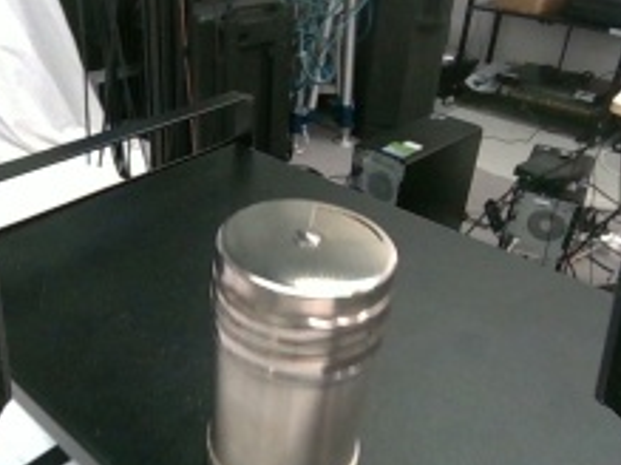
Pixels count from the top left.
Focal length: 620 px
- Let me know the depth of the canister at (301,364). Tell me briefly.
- I'd say 0.13 meters.
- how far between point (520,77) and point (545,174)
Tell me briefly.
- It's about 1.63 meters.
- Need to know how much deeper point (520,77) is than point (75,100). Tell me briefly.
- I'd say 1.17 meters.
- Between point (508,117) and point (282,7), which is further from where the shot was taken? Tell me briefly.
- Farther: point (508,117)
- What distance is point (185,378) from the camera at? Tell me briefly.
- It's about 0.21 meters away.
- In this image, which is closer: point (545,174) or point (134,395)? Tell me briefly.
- It looks like point (134,395) is nearer.
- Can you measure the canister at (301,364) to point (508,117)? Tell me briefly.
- About 3.00 meters apart.
